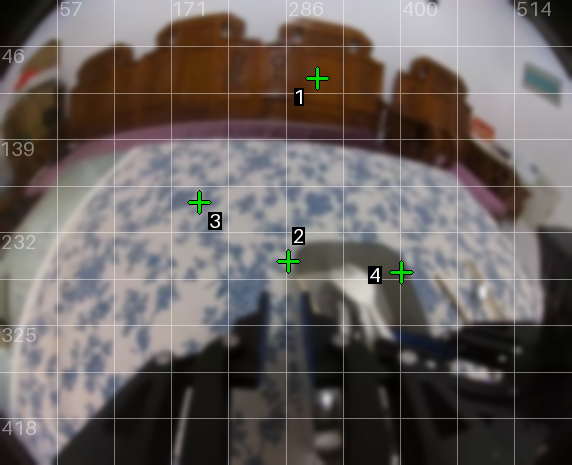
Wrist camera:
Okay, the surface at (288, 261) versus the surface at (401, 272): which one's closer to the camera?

surface at (401, 272)

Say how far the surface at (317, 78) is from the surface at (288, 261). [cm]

113.1

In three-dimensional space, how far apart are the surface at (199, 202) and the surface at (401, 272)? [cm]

30.6

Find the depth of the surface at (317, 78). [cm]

92.5

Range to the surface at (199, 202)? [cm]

33.5

